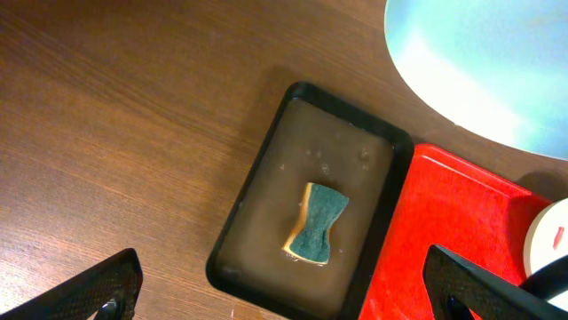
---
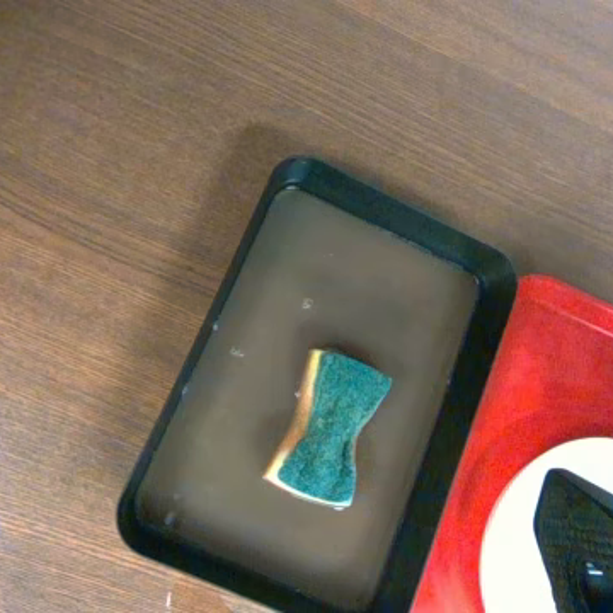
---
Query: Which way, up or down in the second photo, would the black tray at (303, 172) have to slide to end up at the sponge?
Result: Down.
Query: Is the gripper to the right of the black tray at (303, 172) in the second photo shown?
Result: No.
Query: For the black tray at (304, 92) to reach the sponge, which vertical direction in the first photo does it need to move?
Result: Down.
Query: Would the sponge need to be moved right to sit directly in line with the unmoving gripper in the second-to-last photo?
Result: No.
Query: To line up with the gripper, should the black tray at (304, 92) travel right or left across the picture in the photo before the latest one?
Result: Left.
